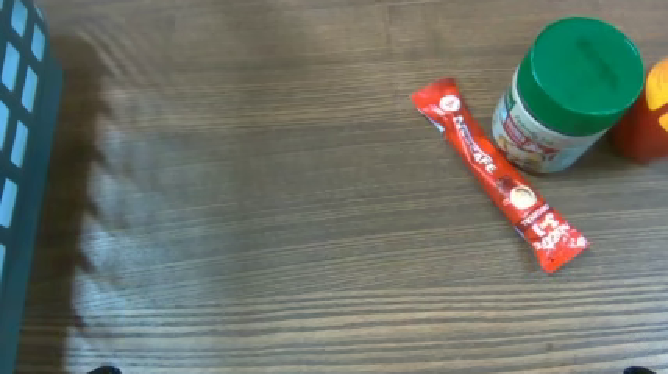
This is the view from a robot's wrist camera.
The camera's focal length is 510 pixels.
Edge to edge, how wide is the green cap at (x=581, y=74) in m? No need to be exact.
Answer: 0.06 meters.
